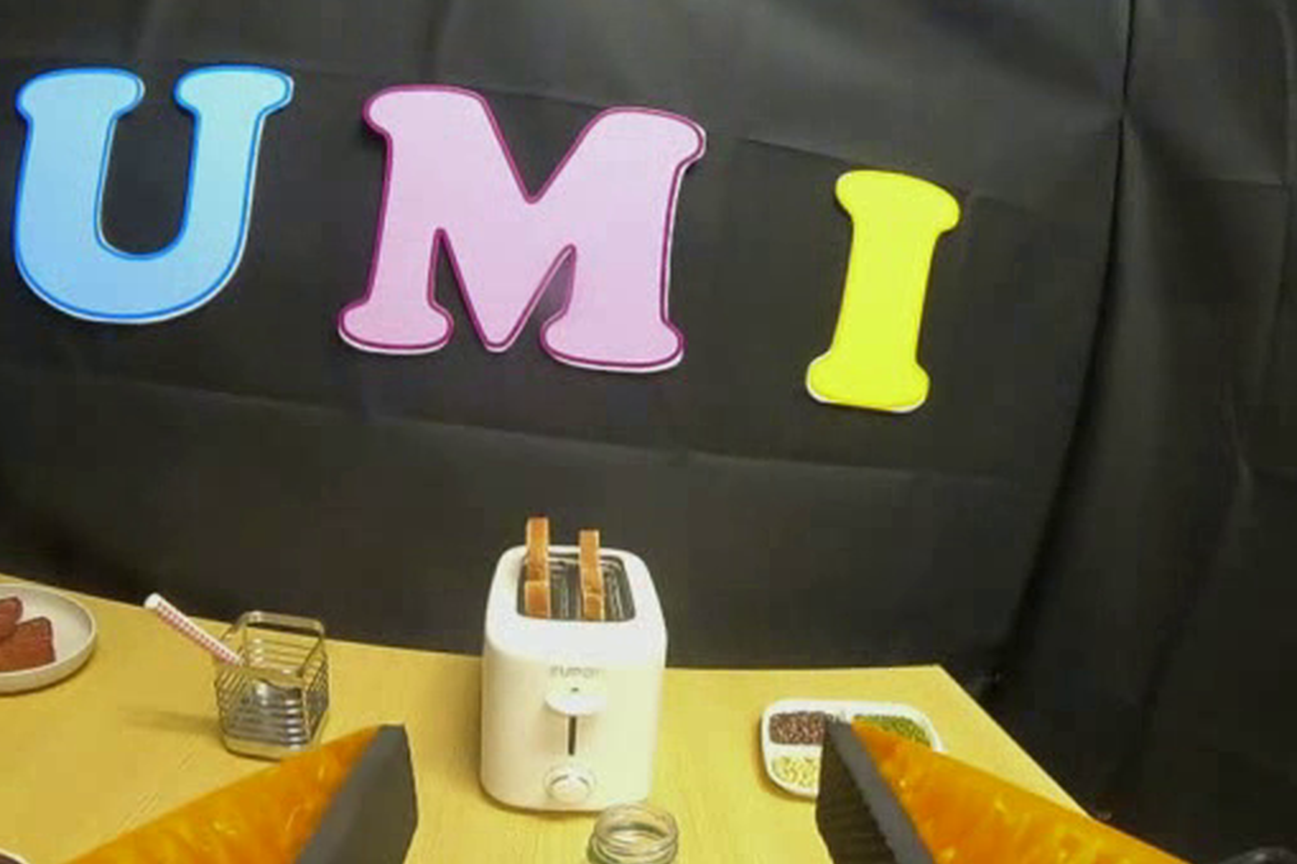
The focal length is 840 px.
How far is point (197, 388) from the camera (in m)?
0.760
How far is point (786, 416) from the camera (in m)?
0.863
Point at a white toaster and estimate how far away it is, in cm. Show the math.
Position in the image: (566, 666)
Edge pixels: (481, 676), (660, 684)
Apparent span = sqrt((660 - 481)^2 + (684 - 676)^2) = 179 px
Actual span: about 11.3 cm
Distance = focal length * actual span / apparent span = 840 * 11.3 / 179 = 53.0 cm
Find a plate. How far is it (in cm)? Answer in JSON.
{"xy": [47, 602], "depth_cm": 65.8}
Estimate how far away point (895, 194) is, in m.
0.868
